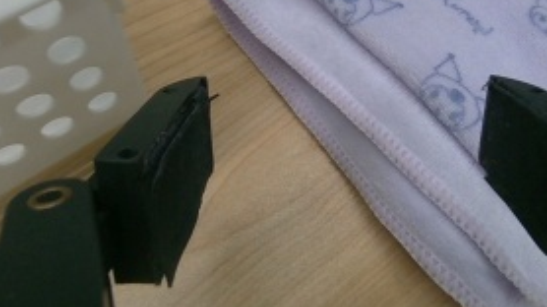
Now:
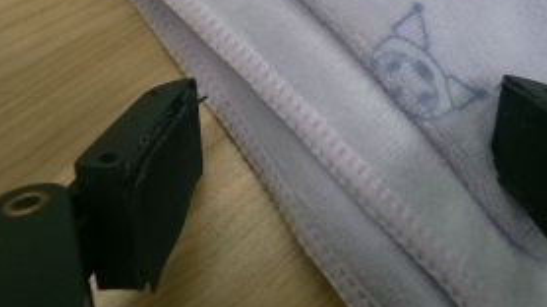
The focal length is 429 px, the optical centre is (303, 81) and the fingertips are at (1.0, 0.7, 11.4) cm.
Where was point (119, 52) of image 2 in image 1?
[239, 88]
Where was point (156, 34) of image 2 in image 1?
[265, 75]
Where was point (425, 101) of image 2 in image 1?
[454, 118]
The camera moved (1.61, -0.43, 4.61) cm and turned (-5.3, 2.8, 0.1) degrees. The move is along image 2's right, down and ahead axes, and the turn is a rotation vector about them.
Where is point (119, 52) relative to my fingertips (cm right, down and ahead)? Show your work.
In image 1: (239, 88)
Lens distortion: small
Without the rotation = (239, 88) rotated by (5.3, -2.8, -0.1) degrees = (217, 48)
Shift in x = 217 - 119 = 98 px
Pixels from centre = 217 - 303 = -86 px
Depth = (focal length × move right - pixels from centre × move ahead) / shift = (429 × 1.61 - (-86) × 4.61) / 98 = (690.69 - (-396.46)) / 98 = 1087.15 / 98 = 11.1 cm
Right of the camera = (x - centre x) × depth / focal length = (119 - 303) × 11.1 / 429 = -4.8 cm
Down from the camera = (y - centre y) × depth / focal length = (52 - 81) × 11.1 / 429 = -0.8 cm
Offset = (right, down, depth) - fingertips = (-4.8, -0.8, 11.1) - (1.0, 0.7, 11.4) = (-5.8, -1.5, -0.3) cm
Between the fingers? no
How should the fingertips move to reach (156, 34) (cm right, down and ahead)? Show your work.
In image 1: (265, 75)
Lens distortion: small
Without the rotation = (265, 75) rotated by (5.3, -2.8, -0.1) degrees = (243, 35)
Shift in x = 243 - 156 = 87 px
Pixels from centre = 243 - 303 = -60 px
Depth = (focal length × move right - pixels from centre × move ahead) / shift = (429 × 1.61 - (-60) × 4.61) / 87 = (690.69 - (-276.6)) / 87 = 967.29 / 87 = 11.1 cm
Right of the camera = (x - centre x) × depth / focal length = (156 - 303) × 11.1 / 429 = -3.8 cm
Down from the camera = (y - centre y) × depth / focal length = (34 - 81) × 11.1 / 429 = -1.2 cm
Offset = (right, down, depth) - fingertips = (-3.8, -1.2, 11.1) - (1.0, 0.7, 11.4) = (-4.8, -1.9, -0.3) cm
Between the fingers? no
